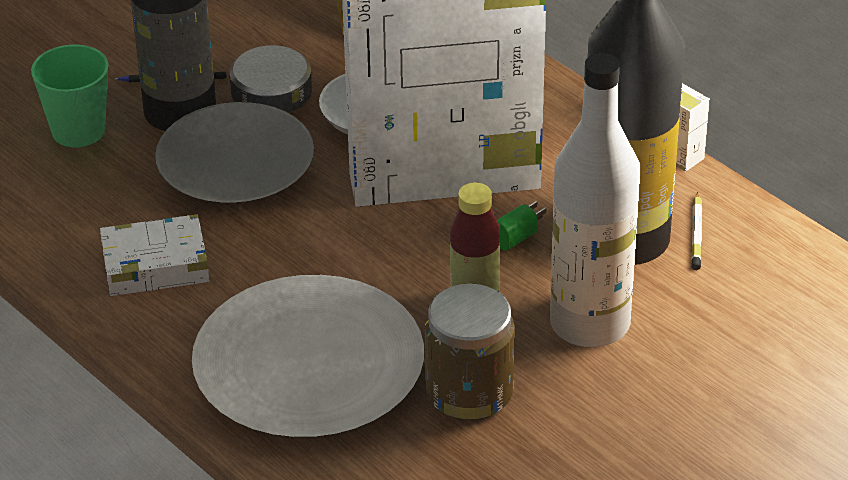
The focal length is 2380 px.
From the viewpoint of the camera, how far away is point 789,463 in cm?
209.9

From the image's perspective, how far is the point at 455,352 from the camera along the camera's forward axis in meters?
2.087

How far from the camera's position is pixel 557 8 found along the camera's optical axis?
3.748 meters

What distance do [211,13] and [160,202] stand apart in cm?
32.0

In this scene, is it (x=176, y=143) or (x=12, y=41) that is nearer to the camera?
(x=176, y=143)

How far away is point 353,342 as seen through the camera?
2.214m

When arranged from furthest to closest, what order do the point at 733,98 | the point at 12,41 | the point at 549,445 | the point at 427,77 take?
the point at 733,98
the point at 12,41
the point at 427,77
the point at 549,445

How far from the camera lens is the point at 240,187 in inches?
93.84

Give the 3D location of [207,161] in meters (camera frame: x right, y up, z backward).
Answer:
(-0.219, 0.080, -2.415)

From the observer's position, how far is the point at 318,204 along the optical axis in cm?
236.9

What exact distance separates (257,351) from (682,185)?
1.563 feet

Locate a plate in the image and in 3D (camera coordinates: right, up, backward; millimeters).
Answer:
(308, 355), at (-107, -107, -2202)

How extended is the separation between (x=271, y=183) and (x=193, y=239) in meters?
0.132

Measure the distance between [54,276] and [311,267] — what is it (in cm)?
24.7

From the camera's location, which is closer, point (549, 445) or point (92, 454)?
point (549, 445)

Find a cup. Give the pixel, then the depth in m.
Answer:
(73, 93), 2.381 m

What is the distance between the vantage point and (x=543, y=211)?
2323 mm

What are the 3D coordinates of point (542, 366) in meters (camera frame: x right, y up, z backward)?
(0.109, -0.116, -2.193)

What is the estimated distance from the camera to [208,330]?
2.211 metres
